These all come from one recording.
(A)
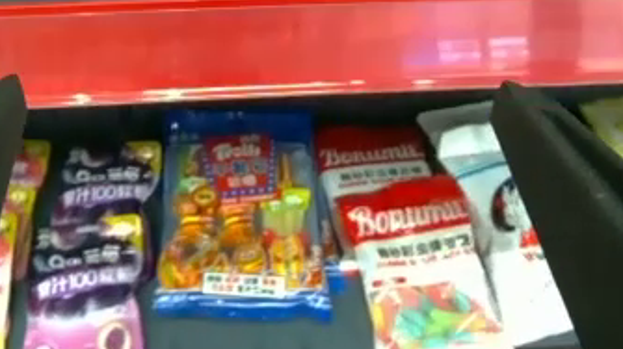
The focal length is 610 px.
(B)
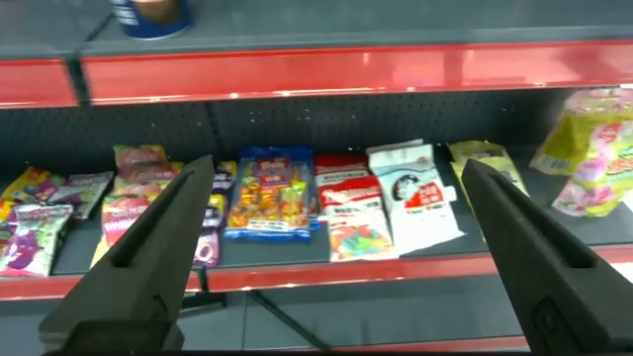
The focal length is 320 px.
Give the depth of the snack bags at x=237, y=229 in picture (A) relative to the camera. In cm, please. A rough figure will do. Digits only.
59
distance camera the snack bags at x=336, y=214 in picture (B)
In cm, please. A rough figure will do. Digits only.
62
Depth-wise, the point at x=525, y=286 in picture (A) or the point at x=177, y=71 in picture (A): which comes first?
point at x=177, y=71 in picture (A)
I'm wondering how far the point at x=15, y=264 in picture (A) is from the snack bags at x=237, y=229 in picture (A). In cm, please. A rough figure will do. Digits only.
22
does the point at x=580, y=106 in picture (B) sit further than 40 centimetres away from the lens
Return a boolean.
True
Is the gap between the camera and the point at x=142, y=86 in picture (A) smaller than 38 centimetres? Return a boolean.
True
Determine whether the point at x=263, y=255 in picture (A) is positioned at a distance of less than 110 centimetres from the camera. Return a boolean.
True
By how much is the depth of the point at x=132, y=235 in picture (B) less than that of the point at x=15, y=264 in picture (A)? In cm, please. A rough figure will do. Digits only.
47
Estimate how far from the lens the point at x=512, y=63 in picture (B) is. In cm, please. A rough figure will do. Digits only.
30
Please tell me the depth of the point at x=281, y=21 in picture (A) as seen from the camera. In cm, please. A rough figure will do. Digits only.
23
